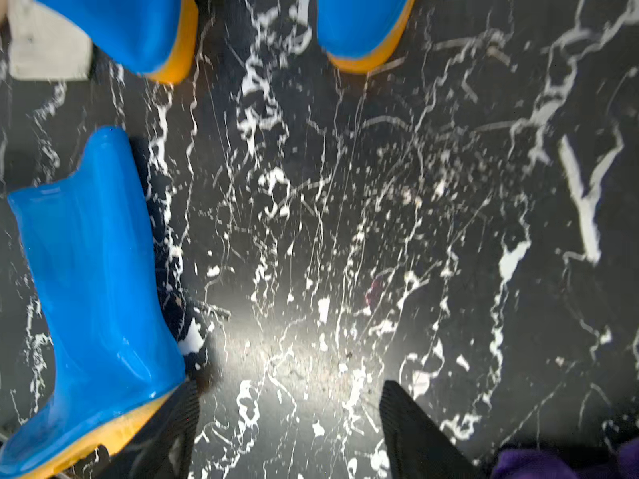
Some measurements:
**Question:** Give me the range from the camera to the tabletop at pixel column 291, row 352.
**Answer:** 243 millimetres

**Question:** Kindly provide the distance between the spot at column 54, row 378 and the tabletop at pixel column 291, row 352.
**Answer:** 322 millimetres

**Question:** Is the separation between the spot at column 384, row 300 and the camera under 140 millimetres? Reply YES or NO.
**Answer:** NO

